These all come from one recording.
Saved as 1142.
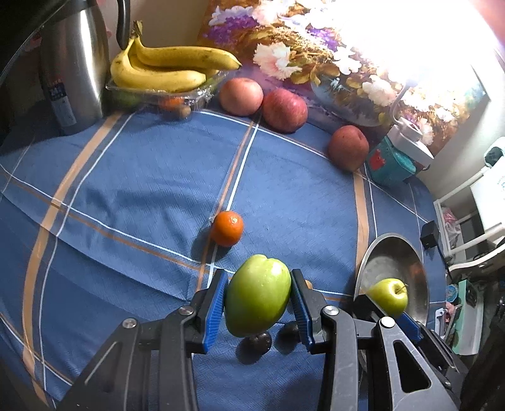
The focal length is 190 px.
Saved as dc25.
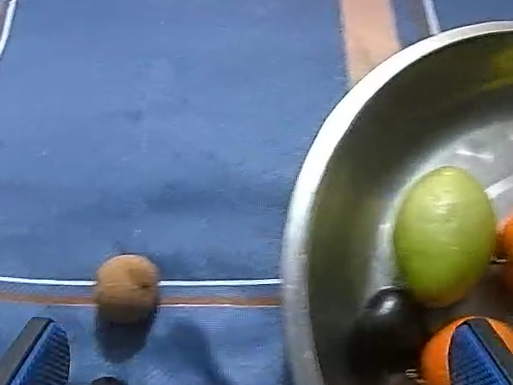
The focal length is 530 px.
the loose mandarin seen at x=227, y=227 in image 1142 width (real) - 1.2 in.
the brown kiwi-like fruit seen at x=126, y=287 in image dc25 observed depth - 7.3 in.
